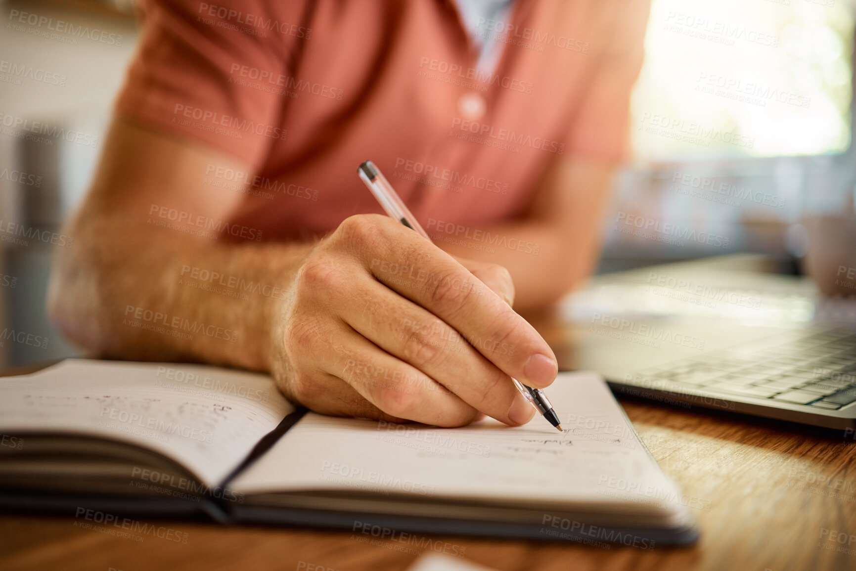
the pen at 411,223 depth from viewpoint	23.2 cm
